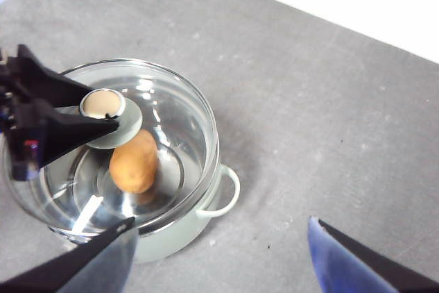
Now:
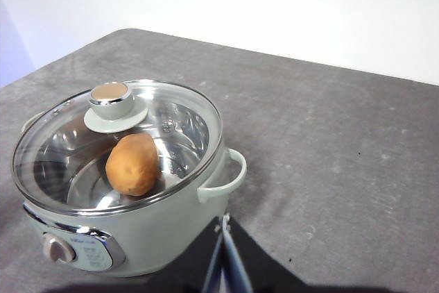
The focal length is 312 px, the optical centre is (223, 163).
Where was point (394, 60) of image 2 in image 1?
[397, 28]
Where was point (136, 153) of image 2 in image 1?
[138, 159]
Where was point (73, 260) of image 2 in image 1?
hidden
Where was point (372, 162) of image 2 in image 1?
[351, 151]
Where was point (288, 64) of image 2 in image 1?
[288, 15]
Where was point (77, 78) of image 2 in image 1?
[57, 17]
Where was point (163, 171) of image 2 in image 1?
[161, 162]
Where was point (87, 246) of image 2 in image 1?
hidden
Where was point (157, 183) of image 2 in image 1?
[156, 178]
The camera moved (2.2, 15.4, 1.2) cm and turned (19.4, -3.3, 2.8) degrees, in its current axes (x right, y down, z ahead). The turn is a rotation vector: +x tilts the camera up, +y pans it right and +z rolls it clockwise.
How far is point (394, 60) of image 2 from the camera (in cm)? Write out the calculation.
Same point in image 1: (397, 28)
Lens distortion: small
With the camera's turn undone = (397, 28) rotated by (-19.4, 3.3, -2.8) degrees = (401, 131)
Parallax in y = 131 - 60 = 71 px
Pixels from centre = 131 - 163 = -32 px
Depth = (focal length · move down - pixels from centre · move ahead) / parallax = (312 · 15.4 - (-32) · 1.2) / 71 = (4804.8 - (-38.4)) / 71 = 4843.2 / 71 = 68.2 cm
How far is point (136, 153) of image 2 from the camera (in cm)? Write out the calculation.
Same point in image 1: (138, 159)
Lens distortion: small
With the camera's turn undone = (138, 159) rotated by (-19.4, 3.3, -2.8) degrees = (155, 272)
Parallax in y = 272 - 153 = 119 px
Pixels from centre = 272 - 163 = 109 px
Depth = (focal length · move down - pixels from centre · move ahead) / parallax = (312 · 15.4 - 109 · 1.2) / 119 = (4804.8 - 130.8) / 119 = 4674 / 119 = 39.3 cm
